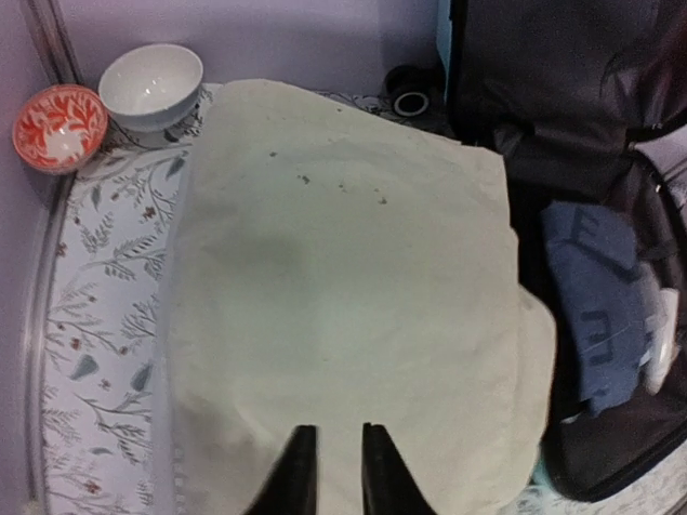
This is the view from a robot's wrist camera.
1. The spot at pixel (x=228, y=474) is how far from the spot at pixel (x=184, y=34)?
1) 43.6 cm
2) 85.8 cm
1
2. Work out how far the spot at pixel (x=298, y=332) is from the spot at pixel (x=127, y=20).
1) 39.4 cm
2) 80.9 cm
1
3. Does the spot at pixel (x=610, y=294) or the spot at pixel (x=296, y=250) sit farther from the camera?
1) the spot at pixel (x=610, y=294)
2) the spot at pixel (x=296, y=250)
1
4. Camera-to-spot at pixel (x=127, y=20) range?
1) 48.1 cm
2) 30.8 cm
2
